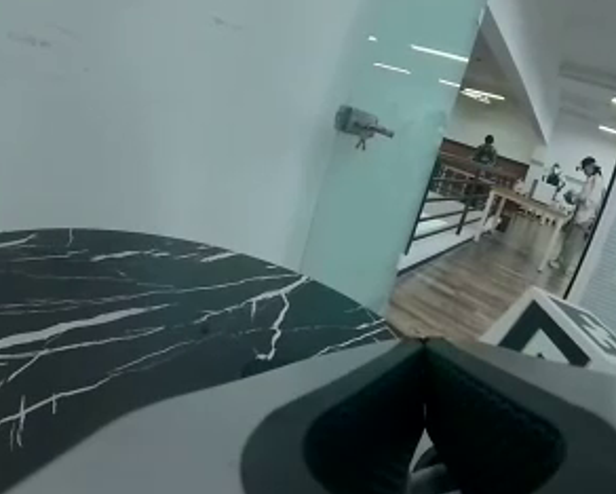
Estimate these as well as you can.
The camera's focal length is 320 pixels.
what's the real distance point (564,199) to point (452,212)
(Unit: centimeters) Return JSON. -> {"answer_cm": 123.6}
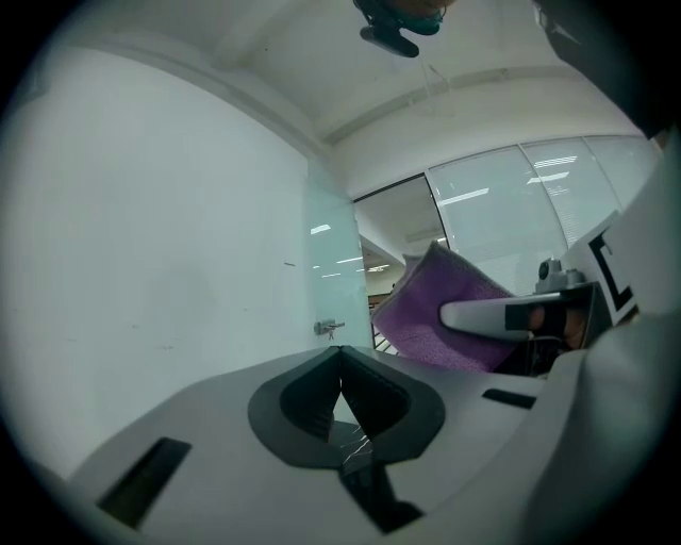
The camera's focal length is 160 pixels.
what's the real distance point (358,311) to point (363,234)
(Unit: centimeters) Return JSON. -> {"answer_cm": 106.4}
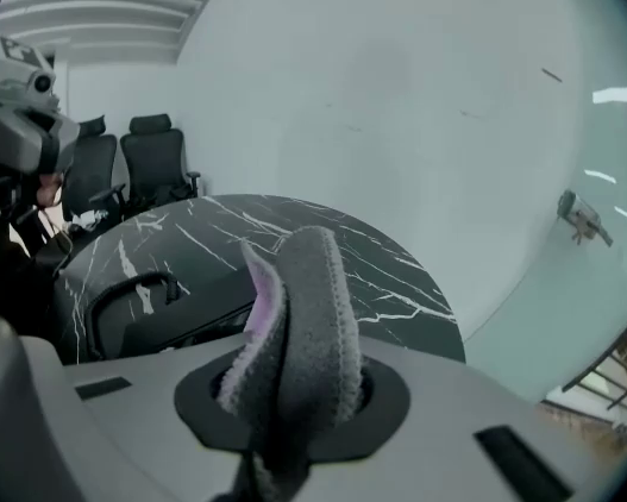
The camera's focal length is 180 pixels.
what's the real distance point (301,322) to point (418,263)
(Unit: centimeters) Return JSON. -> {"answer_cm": 44.3}
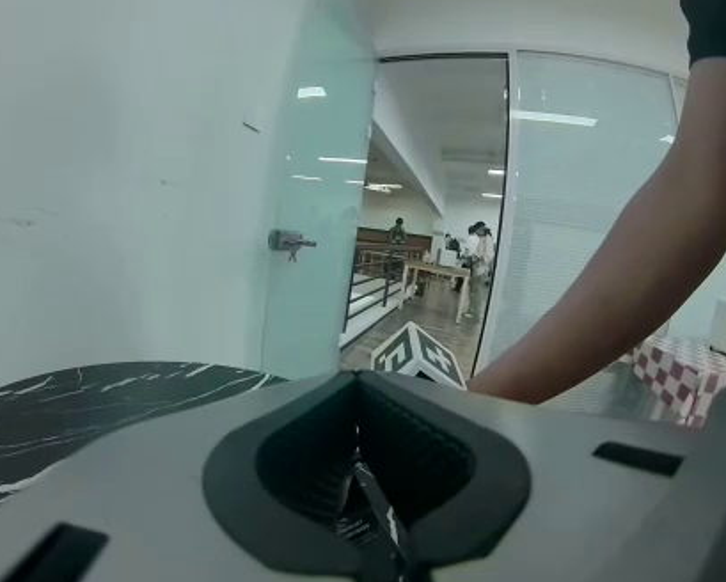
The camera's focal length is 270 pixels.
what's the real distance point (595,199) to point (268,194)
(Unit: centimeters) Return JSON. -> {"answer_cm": 169.2}
